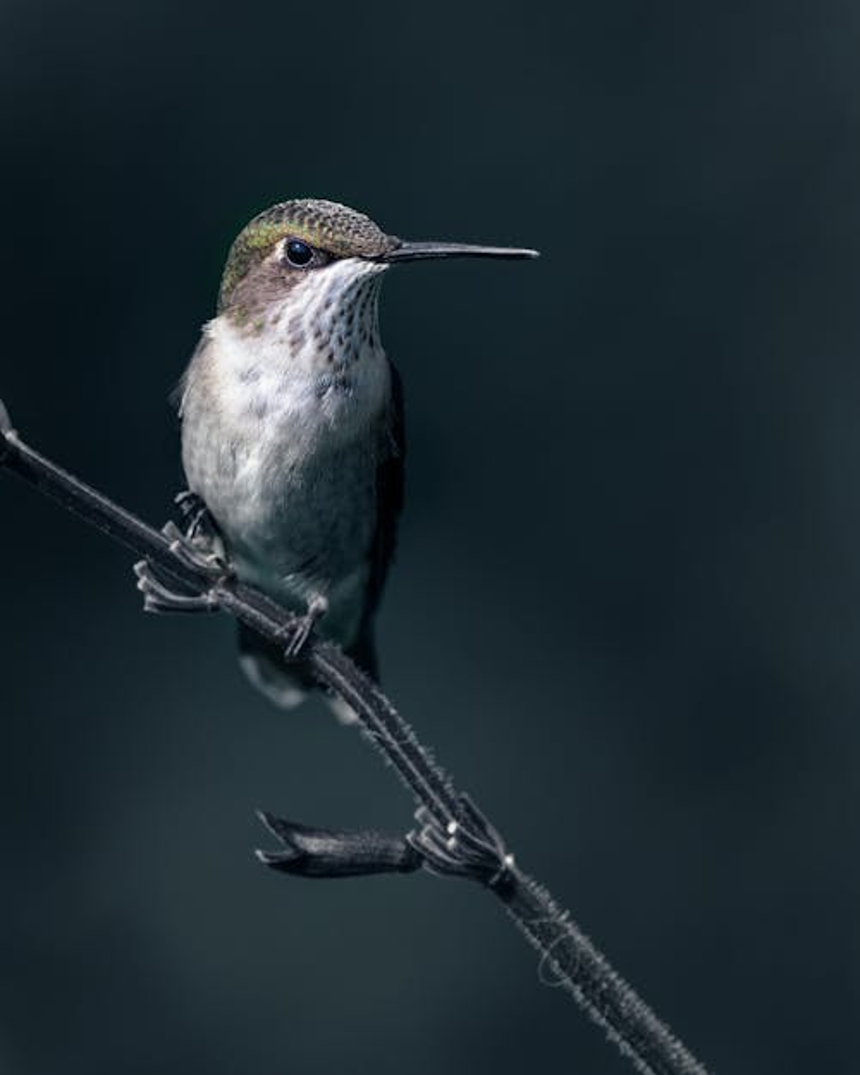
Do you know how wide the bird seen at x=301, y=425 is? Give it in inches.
around 1.1 in
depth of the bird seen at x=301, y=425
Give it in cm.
around 27.6 cm
